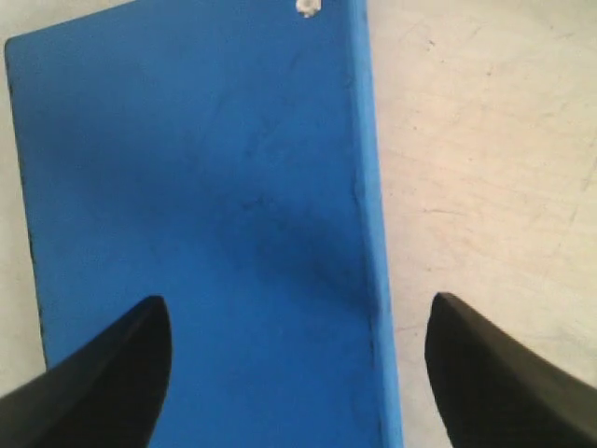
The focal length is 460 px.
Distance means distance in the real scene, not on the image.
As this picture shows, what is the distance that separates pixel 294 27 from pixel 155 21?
0.055 m

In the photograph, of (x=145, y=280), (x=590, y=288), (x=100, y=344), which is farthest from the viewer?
(x=145, y=280)

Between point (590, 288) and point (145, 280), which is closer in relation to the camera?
point (590, 288)

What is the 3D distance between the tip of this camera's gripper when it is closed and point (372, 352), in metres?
0.036

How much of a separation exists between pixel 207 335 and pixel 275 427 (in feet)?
0.127

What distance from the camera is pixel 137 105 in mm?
170

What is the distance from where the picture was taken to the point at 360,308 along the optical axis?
0.143 metres

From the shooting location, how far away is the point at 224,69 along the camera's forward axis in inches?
6.13

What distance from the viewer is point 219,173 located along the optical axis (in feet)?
0.522

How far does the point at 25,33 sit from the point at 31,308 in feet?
0.414

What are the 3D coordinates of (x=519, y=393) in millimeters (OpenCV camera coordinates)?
(36, 31, 76)

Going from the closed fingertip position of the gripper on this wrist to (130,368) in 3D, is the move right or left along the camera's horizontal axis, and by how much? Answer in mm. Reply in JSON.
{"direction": "left", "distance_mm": 33}

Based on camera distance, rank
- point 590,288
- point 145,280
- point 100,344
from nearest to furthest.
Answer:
point 100,344, point 590,288, point 145,280

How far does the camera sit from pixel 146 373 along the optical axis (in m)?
0.103

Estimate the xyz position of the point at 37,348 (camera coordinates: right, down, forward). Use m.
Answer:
(-0.122, 0.068, 0.219)

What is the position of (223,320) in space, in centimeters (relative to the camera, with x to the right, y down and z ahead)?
(-2.6, 4.1, 16.2)

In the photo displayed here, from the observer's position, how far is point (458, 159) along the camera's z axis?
0.490 ft

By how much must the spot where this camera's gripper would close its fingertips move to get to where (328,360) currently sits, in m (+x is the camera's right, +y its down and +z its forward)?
(0.011, 0.018, 0.028)

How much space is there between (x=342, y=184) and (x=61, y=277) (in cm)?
12.7

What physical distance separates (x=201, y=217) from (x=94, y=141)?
0.181 ft

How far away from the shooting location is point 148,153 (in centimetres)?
17.0

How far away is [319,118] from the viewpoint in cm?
14.4

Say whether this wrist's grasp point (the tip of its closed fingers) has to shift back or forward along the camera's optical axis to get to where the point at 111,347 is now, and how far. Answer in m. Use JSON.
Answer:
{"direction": "back", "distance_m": 0.030}

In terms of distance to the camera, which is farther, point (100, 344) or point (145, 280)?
point (145, 280)

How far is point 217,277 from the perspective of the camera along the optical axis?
0.532 feet

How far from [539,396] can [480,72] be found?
10.3 centimetres
